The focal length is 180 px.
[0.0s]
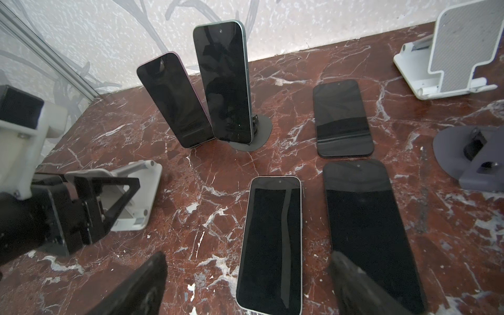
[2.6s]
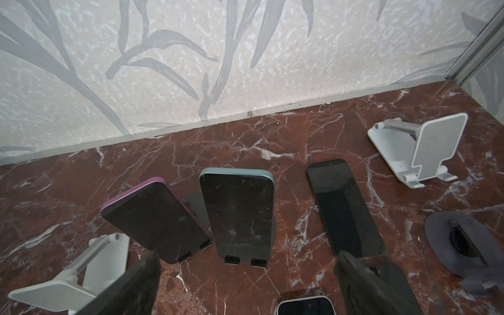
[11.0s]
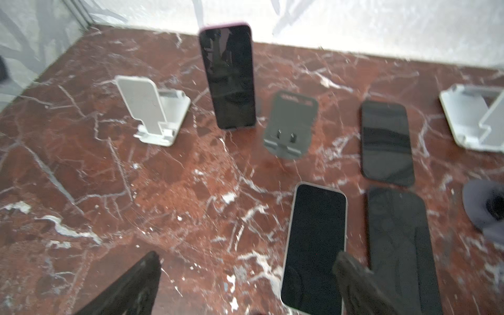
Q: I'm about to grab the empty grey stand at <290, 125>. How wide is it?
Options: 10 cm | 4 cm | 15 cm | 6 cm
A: 6 cm
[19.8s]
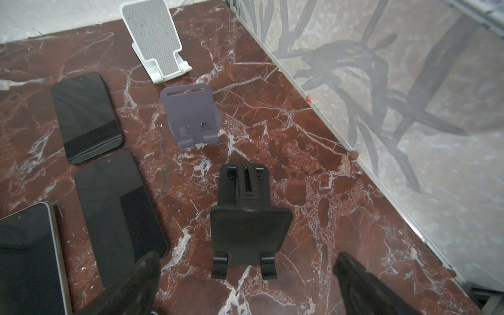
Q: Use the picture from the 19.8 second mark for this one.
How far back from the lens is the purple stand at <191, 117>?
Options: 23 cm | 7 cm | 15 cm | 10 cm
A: 23 cm
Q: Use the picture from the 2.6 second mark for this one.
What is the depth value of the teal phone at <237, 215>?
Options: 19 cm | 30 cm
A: 19 cm
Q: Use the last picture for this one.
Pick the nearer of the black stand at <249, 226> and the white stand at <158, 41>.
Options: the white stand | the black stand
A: the black stand
